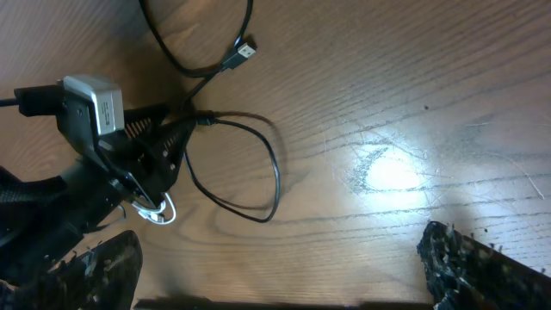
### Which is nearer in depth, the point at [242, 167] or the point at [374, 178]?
point at [374, 178]

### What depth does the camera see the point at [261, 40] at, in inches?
9.9

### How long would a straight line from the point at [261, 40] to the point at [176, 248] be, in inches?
15.7

